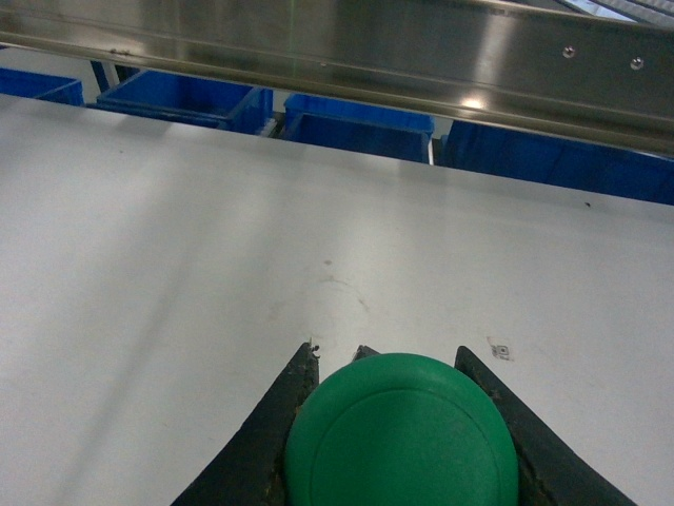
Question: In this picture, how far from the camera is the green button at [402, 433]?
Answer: Maybe 2.6 in.

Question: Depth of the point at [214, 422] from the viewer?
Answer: Approximately 10.6 in.

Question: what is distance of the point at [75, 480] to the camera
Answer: The depth is 9.4 in.

